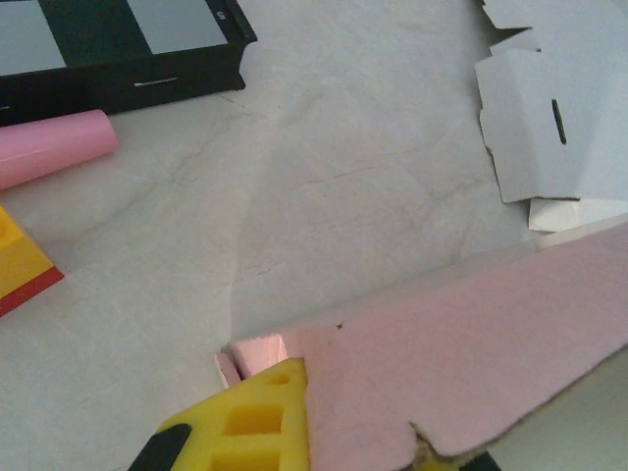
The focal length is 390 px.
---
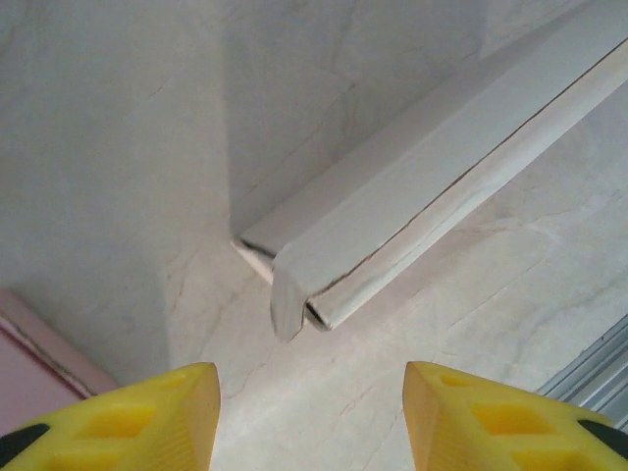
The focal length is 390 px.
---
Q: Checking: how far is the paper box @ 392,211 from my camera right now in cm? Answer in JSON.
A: {"estimate_cm": 11.9}
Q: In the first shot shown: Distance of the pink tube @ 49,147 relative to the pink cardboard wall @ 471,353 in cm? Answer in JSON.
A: {"estimate_cm": 20.0}
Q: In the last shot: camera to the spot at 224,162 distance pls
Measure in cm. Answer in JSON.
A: {"estimate_cm": 23.9}
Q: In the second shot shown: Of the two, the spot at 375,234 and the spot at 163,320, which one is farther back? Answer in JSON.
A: {"estimate": "spot at 163,320"}
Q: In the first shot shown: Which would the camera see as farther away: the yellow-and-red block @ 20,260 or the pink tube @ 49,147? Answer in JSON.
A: {"estimate": "pink tube"}
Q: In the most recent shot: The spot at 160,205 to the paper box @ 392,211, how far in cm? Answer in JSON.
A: {"estimate_cm": 16.0}
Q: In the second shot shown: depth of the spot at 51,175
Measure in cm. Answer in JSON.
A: {"estimate_cm": 21.4}
